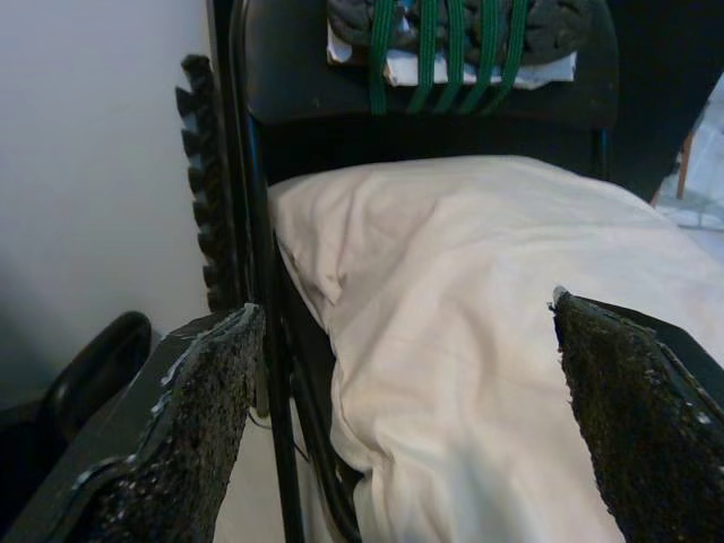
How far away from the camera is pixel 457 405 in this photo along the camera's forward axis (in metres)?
0.234

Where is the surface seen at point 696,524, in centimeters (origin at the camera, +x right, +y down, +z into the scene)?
(4.3, 3.3, 6.1)

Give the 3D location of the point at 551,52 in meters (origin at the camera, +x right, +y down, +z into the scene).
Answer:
(0.176, -0.211, 0.438)

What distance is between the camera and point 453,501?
20.3 cm

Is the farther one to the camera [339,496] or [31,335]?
[31,335]

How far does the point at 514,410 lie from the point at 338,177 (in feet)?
1.017

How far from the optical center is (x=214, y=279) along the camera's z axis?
802mm

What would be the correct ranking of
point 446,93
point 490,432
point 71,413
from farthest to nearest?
point 71,413, point 446,93, point 490,432

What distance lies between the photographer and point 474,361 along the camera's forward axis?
0.816ft

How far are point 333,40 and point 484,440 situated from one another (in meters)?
0.347

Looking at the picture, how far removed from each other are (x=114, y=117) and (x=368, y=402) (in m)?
0.533

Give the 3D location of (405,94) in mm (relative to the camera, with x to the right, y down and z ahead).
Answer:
(35, -168, 433)

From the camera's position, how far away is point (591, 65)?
19.37 inches

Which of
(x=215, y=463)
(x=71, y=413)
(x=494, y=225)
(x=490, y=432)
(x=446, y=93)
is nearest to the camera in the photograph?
(x=215, y=463)

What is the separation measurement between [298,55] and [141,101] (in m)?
0.294

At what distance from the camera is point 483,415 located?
8.94 inches

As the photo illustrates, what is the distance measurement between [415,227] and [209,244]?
1.637 feet

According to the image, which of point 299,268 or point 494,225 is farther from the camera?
point 299,268

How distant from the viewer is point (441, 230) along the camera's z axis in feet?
1.083

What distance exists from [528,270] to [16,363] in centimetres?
87.8

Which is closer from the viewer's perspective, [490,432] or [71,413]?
[490,432]

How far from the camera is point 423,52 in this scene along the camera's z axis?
15.92 inches

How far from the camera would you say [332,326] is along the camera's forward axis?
1.119 ft
